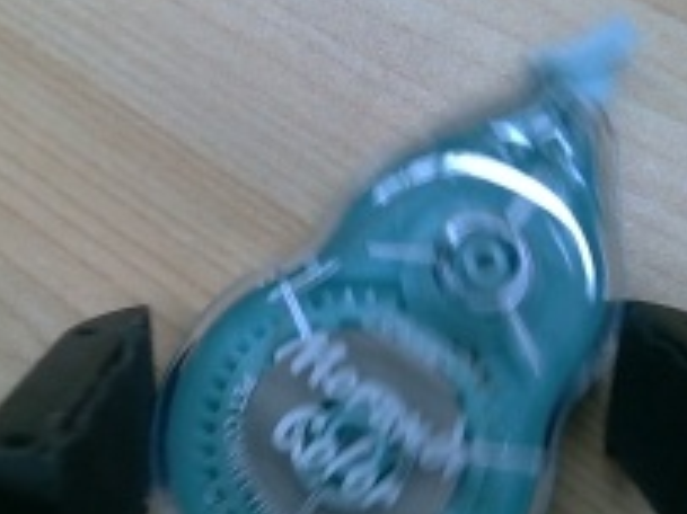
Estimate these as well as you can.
What's the distance from my viewpoint to the spot at pixel (116, 492)? Roughly is fine. -> around 72 millimeters
What depth would a depth sensor at the camera report for the teal correction tape at (404, 417)? Roughly is fine. -> around 80 millimeters
Need depth of the spot at pixel (560, 231) from the camera. Roughly is fine. -> around 86 millimeters
